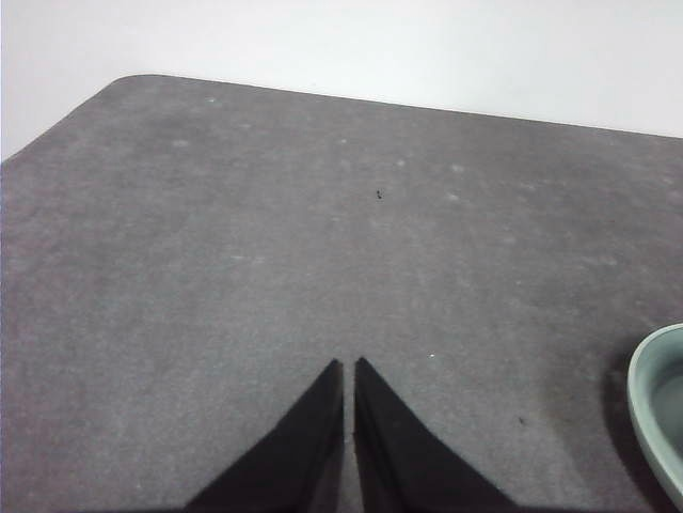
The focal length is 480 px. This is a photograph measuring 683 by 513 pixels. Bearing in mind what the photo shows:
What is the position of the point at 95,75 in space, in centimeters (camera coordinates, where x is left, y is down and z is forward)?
(35.1, -25.1, 67.3)

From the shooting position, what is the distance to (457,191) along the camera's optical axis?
1.651 feet

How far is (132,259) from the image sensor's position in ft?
1.16

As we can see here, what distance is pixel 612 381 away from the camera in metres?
0.31

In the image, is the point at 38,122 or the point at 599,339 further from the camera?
the point at 38,122

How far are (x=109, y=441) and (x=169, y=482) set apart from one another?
0.127 feet

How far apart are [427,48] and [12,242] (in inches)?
21.17

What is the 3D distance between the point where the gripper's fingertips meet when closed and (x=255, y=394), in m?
0.16

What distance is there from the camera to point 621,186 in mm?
562

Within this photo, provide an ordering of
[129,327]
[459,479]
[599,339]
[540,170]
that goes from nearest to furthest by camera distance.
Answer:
[459,479]
[129,327]
[599,339]
[540,170]

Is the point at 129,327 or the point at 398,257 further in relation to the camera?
the point at 398,257

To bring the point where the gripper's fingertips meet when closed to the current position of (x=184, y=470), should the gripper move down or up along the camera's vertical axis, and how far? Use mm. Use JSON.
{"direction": "down", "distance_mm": 72}

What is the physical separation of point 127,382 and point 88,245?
0.460ft

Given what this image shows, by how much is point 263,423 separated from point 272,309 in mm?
88

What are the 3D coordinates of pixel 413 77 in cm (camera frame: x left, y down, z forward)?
(-8.9, -25.1, 68.0)

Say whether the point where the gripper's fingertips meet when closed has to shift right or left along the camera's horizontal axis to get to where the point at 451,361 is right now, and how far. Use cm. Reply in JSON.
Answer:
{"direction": "right", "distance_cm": 6.4}

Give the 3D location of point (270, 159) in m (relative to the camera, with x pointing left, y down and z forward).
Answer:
(0.084, -0.103, 0.513)

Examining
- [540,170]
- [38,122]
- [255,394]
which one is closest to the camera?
[255,394]

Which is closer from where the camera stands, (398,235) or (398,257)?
(398,257)

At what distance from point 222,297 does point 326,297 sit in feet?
0.23

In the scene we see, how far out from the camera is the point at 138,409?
0.833 ft

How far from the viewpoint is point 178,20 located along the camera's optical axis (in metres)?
0.64

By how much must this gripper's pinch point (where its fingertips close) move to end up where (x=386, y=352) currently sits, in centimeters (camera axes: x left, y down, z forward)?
(-2.3, 3.1, 18.5)

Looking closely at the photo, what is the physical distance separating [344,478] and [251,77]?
0.59 m

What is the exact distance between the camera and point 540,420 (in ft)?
0.92

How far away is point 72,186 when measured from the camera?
42.3 centimetres

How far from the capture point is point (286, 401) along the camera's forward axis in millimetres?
269
